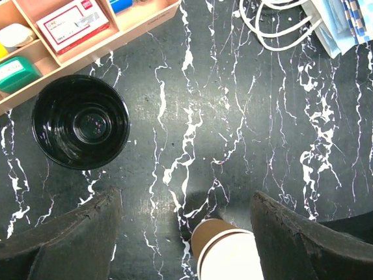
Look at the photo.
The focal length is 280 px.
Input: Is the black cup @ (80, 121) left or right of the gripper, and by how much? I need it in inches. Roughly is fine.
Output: Left: 5 inches
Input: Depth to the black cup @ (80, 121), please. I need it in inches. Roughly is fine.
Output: 14 inches
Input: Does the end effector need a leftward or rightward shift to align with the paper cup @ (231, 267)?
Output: Right
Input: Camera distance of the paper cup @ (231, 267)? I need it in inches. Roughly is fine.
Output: 12 inches
